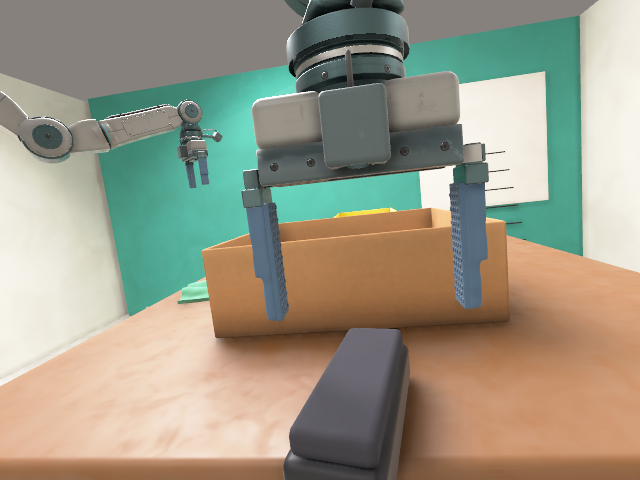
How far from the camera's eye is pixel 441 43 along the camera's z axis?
2521 mm

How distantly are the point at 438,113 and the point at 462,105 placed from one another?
277.1 cm

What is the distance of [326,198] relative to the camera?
2.786 m

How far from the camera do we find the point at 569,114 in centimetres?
248.2

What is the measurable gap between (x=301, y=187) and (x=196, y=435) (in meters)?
2.632

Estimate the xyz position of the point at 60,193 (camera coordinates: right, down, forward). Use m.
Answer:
(-2.071, -0.371, 2.646)

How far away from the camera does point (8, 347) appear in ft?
7.103

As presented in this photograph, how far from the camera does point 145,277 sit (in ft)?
10.134

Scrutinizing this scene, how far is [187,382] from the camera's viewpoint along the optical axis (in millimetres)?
307

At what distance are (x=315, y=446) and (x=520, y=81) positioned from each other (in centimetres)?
304.9

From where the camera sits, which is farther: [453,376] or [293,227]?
[293,227]

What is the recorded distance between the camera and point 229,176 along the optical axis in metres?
2.861

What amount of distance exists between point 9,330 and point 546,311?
2.967 meters

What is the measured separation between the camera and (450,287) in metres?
0.360

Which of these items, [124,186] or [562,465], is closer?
[562,465]

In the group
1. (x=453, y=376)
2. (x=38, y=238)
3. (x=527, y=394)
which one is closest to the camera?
(x=527, y=394)

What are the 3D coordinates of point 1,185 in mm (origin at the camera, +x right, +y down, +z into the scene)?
(-2129, -364, 2216)

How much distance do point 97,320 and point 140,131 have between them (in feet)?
8.649

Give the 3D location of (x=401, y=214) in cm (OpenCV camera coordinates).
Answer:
(17.3, -5.4, 70.3)

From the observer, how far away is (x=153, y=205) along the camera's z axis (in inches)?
117.39

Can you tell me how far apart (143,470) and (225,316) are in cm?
19.3

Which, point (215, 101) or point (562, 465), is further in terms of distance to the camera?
point (215, 101)

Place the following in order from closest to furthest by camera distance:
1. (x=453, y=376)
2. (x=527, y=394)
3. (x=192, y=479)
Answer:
(x=192, y=479), (x=527, y=394), (x=453, y=376)
